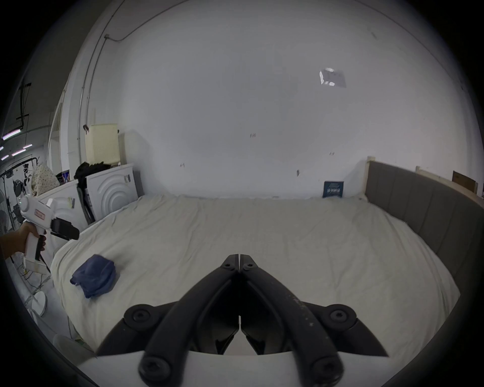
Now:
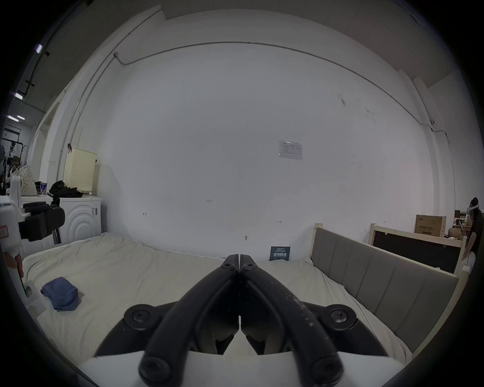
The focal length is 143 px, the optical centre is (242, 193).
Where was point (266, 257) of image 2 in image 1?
[319, 194]
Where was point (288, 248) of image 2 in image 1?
[341, 183]
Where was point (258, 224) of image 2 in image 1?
[309, 156]
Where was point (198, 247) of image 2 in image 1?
[246, 188]
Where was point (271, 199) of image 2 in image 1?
[321, 128]
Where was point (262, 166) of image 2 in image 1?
[306, 93]
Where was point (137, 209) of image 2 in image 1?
[173, 162]
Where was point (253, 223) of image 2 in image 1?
[304, 156]
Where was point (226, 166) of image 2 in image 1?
[267, 97]
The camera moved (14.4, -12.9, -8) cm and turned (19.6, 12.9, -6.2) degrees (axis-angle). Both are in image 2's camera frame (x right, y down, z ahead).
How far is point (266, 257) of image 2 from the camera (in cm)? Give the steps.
Match in image 1: (319, 194)
Lens distortion: too large to triangulate
Depth ≈ 116.1 cm
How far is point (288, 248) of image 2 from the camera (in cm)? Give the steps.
Match in image 1: (341, 183)
Lens distortion: too large to triangulate
Depth ≈ 116.6 cm
